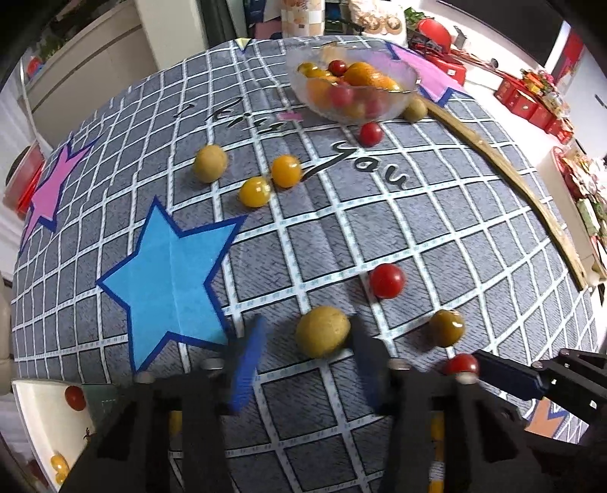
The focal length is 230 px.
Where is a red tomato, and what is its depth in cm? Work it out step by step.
Pixel: (386, 280)
Opposite edges: (387, 263), (387, 298)
Span in the image = 298 - 263 = 35 px
Actual span ≈ 1.9 cm
Depth = focal length * actual span / span in the image = 230 * 1.9 / 35 = 12.5 cm
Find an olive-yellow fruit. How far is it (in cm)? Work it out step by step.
Pixel: (323, 329)
Opposite edges: (299, 346), (345, 314)
Span in the image = sqrt((345 - 299)^2 + (346 - 314)^2) = 56 px
Actual span ≈ 2.7 cm
Depth = focal length * actual span / span in the image = 230 * 2.7 / 56 = 11.1 cm
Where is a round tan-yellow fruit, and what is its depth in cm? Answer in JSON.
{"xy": [416, 110], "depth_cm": 17.4}
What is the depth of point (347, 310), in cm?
12.8
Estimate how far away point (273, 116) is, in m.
0.187
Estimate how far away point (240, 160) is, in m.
0.168
